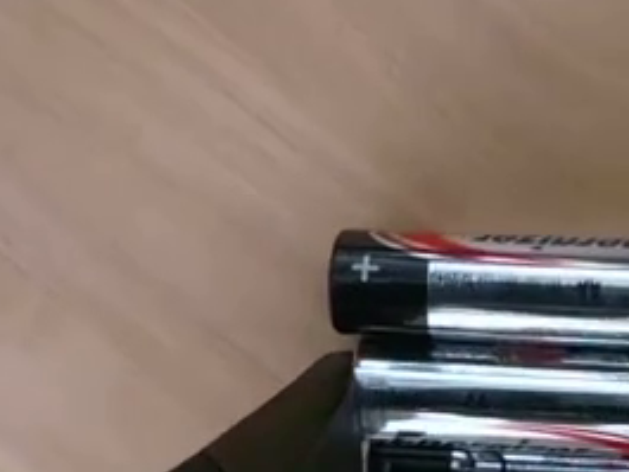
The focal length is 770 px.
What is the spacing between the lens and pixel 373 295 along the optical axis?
94mm

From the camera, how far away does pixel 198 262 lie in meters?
0.113

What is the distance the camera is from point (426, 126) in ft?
0.330

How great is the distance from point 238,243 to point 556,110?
0.153ft

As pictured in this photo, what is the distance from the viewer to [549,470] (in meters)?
0.093

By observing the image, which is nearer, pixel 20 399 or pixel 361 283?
pixel 361 283

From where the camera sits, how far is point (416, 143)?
101 mm

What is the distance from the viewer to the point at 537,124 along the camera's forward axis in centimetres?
9.6

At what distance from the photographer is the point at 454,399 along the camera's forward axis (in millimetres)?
94

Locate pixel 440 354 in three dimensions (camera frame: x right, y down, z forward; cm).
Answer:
(1.6, 1.5, 9.5)

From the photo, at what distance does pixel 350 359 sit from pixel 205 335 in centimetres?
2.4

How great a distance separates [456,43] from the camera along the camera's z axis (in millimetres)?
98

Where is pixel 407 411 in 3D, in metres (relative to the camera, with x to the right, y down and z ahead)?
(0.012, 0.022, 0.096)

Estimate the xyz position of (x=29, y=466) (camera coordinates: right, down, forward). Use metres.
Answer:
(-0.041, 0.034, 0.126)

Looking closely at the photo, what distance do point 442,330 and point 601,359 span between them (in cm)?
2.0

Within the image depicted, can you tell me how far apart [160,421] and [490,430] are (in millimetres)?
50

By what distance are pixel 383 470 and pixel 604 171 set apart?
48mm

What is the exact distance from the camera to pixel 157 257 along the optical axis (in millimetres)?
114

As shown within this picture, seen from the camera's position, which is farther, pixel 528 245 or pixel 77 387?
pixel 77 387

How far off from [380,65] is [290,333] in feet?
0.127
